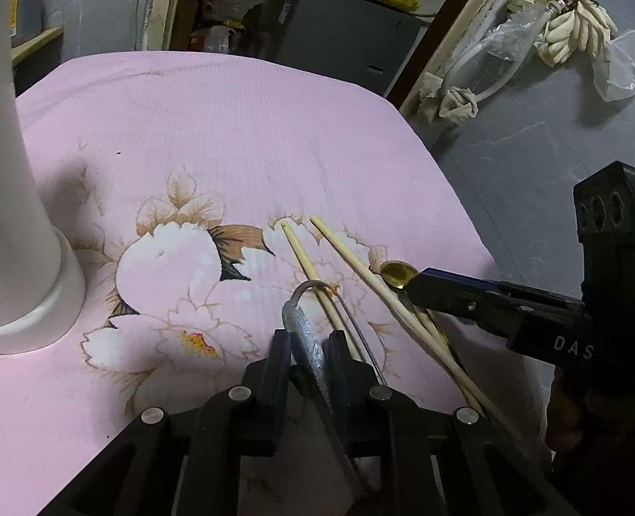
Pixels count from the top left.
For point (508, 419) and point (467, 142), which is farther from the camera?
point (467, 142)
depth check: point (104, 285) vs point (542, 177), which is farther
point (542, 177)
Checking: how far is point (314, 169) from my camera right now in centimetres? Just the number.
20
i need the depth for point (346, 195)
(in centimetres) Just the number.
20
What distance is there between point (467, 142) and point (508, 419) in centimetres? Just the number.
78
